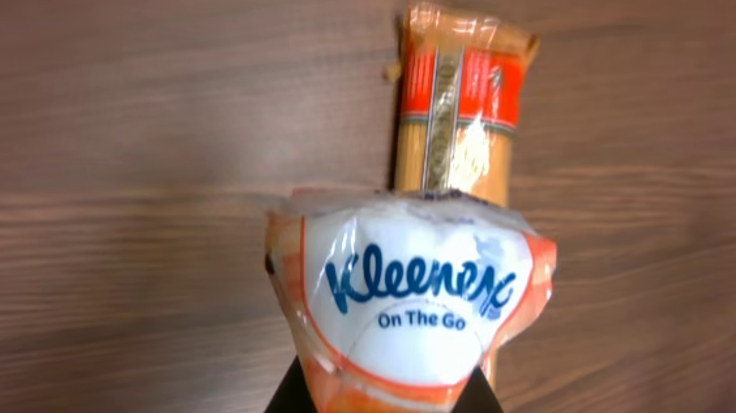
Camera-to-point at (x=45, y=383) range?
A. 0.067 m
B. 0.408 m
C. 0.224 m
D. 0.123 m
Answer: C. 0.224 m
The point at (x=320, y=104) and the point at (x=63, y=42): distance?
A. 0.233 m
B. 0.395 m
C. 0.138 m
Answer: C. 0.138 m
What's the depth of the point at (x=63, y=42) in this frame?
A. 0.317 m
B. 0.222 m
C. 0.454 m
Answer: B. 0.222 m
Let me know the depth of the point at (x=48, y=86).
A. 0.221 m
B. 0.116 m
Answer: A. 0.221 m
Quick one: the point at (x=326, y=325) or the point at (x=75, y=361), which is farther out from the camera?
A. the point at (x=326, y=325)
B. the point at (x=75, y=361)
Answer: B. the point at (x=75, y=361)
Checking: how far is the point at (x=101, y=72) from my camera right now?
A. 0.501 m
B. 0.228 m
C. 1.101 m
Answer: B. 0.228 m
